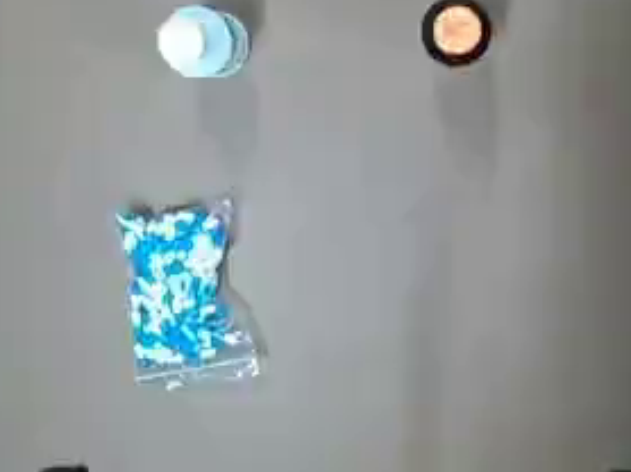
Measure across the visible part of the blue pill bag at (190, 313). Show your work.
Actual span ≈ 13.6 cm
Edge pixels: (178, 206), (199, 382)
Apparent span = √((199 − 178)² + (382 − 206)²) = 177 px
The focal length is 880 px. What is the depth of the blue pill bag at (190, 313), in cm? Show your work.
Distance = focal length × actual span / apparent span = 880 × 13.6 / 177 = 67.6 cm
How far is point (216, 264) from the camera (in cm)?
65.1
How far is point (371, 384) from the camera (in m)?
0.668
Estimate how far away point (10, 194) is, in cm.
65.7
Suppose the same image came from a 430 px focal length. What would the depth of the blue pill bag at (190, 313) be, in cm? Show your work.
Distance = focal length × actual span / apparent span = 430 × 13.6 / 177 = 33.0 cm
